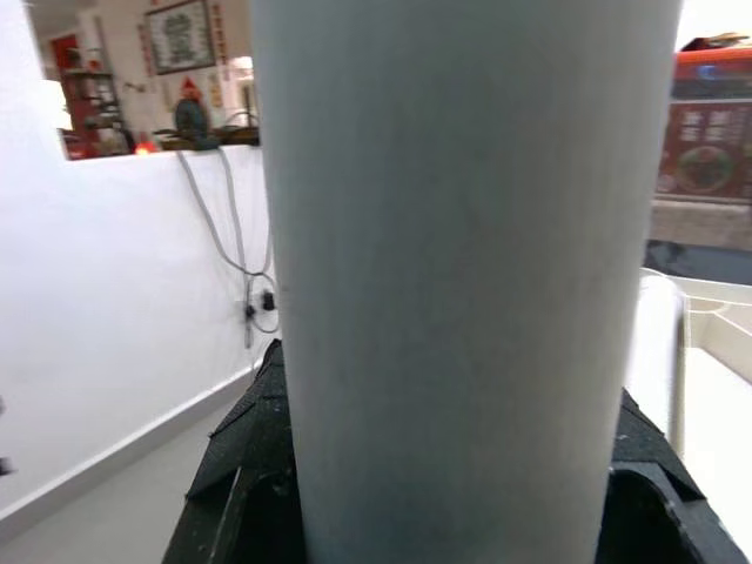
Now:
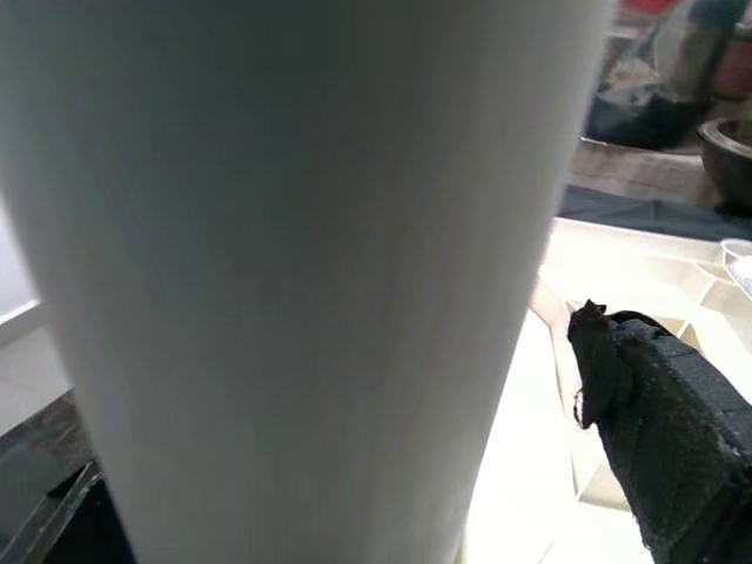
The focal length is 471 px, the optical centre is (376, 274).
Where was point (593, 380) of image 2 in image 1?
on the gripper
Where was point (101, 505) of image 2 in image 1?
on the gripper
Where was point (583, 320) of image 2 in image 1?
on the gripper
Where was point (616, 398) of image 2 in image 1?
on the gripper
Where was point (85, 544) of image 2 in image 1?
on the gripper
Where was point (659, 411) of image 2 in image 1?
on the gripper
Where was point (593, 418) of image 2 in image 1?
on the gripper
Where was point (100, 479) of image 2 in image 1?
on the gripper
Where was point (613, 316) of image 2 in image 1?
on the gripper
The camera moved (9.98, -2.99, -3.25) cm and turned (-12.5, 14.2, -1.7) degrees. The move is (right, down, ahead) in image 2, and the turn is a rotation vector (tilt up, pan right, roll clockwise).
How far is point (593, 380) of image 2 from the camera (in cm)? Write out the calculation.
Match in image 1: it moves with the camera, so can't triangulate
Estimated depth ≈ 8.3 cm
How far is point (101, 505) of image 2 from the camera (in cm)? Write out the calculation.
Match in image 1: it moves with the camera, so can't triangulate
Estimated depth ≈ 6.3 cm
